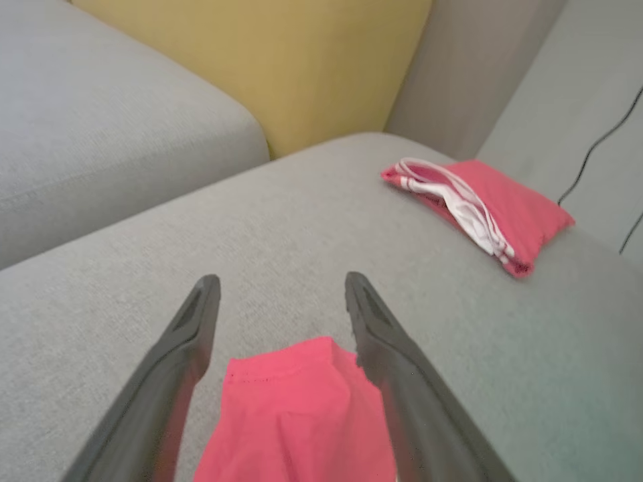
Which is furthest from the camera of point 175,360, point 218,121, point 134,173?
point 218,121

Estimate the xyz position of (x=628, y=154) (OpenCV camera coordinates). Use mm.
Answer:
(698, -196, 809)

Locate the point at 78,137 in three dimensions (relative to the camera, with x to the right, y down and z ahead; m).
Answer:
(-0.325, -0.141, 0.405)

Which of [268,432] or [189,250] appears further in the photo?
[189,250]

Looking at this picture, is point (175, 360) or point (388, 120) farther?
point (388, 120)

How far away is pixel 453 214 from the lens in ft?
1.243

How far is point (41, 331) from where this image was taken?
19.3cm

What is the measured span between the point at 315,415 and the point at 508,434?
0.152 metres

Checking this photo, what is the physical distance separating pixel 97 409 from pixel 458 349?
0.253 meters

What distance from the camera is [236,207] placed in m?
0.339

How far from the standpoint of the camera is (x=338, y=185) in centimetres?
41.0

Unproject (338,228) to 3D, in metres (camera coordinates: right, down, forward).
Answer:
(0.017, -0.012, 0.340)

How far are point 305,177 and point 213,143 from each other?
0.682ft

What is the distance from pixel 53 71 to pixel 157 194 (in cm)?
30.3

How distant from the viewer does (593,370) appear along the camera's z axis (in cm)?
29.8

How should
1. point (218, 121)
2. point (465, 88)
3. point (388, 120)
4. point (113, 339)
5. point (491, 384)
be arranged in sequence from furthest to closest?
point (388, 120), point (465, 88), point (218, 121), point (491, 384), point (113, 339)

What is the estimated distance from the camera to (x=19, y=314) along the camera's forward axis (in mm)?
200

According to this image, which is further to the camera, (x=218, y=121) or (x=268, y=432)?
(x=218, y=121)

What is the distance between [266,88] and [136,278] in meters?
0.498

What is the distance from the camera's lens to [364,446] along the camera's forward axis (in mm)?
168

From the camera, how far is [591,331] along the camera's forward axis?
0.336 meters

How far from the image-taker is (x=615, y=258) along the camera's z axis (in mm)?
466

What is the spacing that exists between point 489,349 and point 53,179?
19.73 inches
